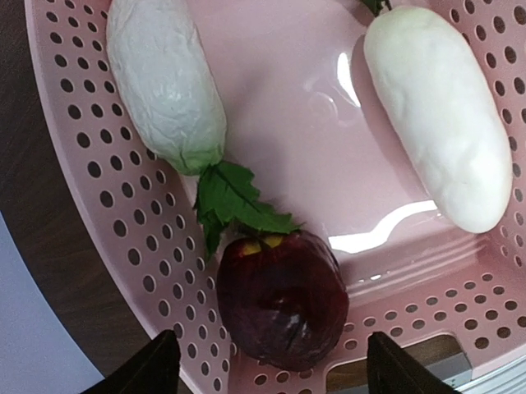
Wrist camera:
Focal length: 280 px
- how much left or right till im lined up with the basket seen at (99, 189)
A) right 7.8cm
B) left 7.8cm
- B) left 7.8cm
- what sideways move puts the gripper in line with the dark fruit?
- Right 0.5cm
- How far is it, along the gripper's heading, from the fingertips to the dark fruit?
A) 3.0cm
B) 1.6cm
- A) 3.0cm
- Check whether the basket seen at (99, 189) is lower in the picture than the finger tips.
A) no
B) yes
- A) no
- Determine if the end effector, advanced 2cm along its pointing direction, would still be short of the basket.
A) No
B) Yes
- B) Yes
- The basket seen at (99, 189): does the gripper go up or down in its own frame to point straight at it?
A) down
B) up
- B) up
